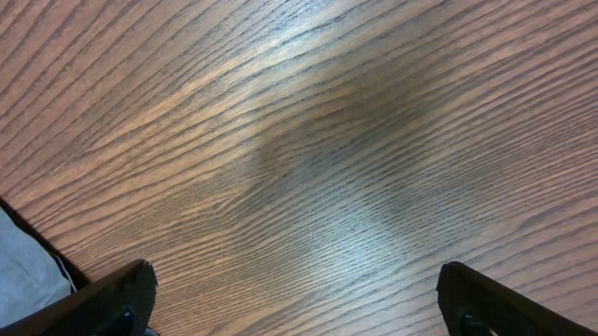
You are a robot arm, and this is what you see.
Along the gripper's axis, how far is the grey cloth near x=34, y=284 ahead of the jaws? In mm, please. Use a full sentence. Looking down the gripper's axis, the fingertips are behind the grey cloth near x=34, y=284 by 114 mm.
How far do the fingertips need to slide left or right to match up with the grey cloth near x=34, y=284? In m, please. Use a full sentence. To line the gripper up with the grey cloth near x=34, y=284, it needs to move 0.219 m left.
